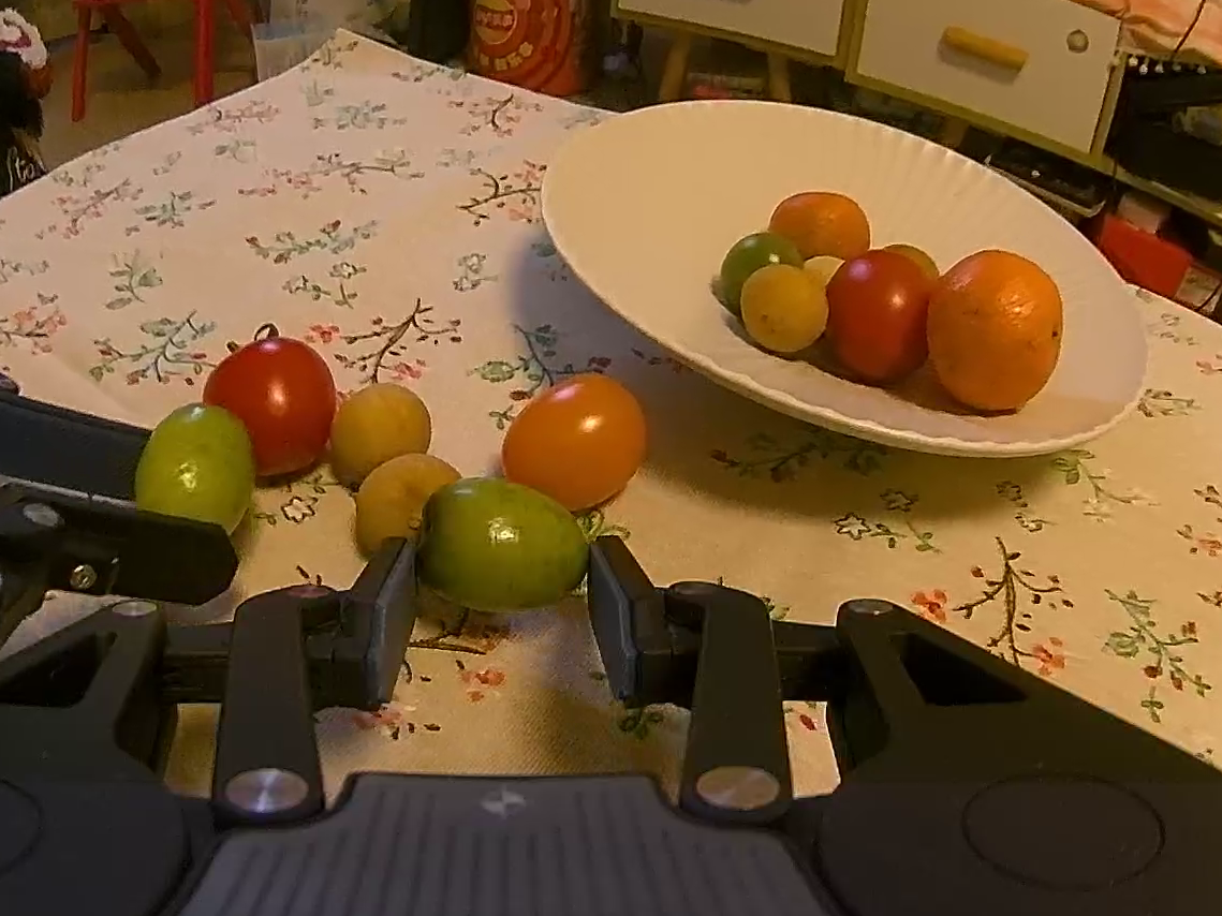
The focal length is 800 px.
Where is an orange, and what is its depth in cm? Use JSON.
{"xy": [998, 303], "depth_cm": 17.3}
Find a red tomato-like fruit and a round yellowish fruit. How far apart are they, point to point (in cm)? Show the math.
Red tomato-like fruit: pixel (277, 384), depth ≈ 19.6 cm
Round yellowish fruit: pixel (384, 418), depth ≈ 19.5 cm
Difference in the image plane ≈ 2.9 cm
Depth difference = 19.6 − 19.5 = 0.1 cm
Straight-line distance = √(difference in the image plane² + depth difference²) = √(2.9² + 0.1²) = 2.9 cm
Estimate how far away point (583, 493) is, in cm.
18.6
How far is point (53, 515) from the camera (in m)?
0.120
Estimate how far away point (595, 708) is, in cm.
15.2
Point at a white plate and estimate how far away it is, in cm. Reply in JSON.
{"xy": [646, 195], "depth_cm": 27.3}
